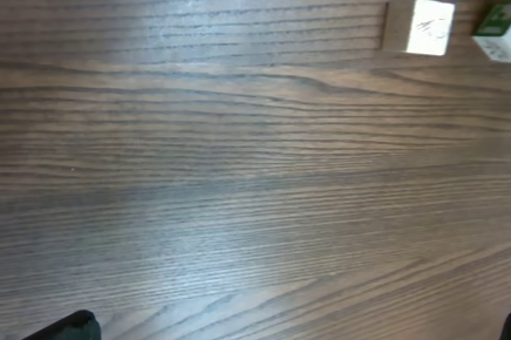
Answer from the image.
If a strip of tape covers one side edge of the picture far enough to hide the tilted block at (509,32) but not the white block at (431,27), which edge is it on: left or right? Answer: right
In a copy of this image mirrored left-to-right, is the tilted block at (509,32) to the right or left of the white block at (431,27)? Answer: left
